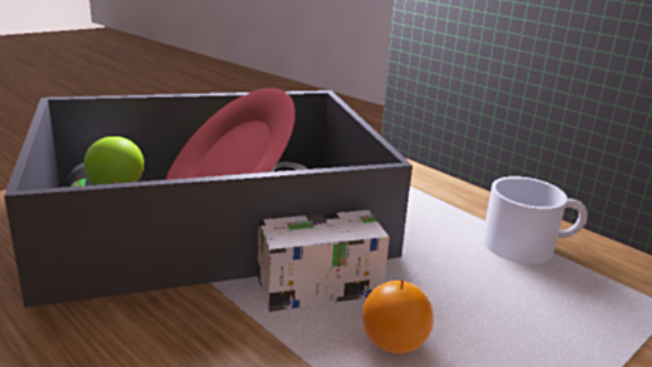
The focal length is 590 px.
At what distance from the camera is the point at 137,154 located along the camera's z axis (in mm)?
677

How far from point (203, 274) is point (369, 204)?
0.636 ft

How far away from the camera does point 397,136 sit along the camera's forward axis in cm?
134.8

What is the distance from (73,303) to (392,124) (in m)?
0.89

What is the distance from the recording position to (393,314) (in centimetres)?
52.1

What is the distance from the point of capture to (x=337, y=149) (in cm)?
88.1

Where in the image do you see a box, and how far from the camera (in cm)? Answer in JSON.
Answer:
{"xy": [320, 259], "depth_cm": 59.0}

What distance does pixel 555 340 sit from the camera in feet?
1.90

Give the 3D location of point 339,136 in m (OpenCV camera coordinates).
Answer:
(0.020, -0.069, 0.871)

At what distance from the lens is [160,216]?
0.59m

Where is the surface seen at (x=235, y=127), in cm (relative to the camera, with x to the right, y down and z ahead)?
(-11.9, -7.5, 79.4)

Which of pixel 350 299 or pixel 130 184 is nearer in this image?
pixel 130 184

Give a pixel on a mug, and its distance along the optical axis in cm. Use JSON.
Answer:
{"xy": [524, 223], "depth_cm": 68.6}

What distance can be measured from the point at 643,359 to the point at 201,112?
0.63 meters

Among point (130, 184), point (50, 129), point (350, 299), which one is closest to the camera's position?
point (130, 184)

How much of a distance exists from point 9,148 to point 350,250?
2418 mm

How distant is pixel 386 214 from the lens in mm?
675

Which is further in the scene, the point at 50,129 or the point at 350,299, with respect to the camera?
the point at 50,129

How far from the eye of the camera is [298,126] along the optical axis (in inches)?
36.03

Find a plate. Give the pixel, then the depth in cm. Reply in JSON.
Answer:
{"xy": [239, 137], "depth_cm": 77.0}
